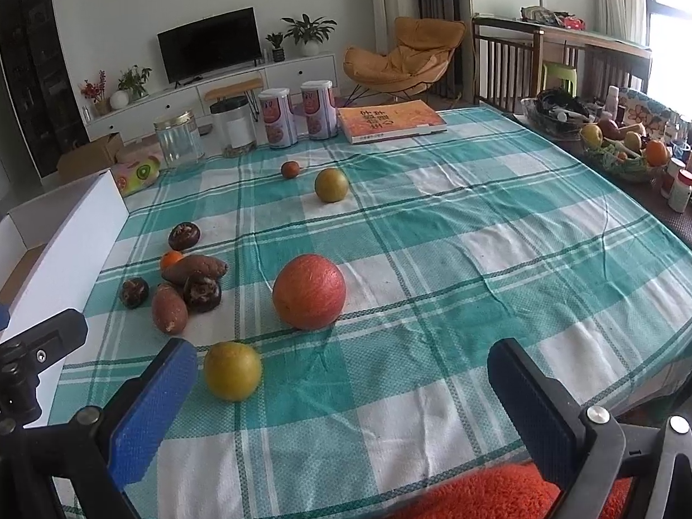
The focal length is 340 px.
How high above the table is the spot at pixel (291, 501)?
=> 0.0 inches.
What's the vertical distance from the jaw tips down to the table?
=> 6.0 inches.
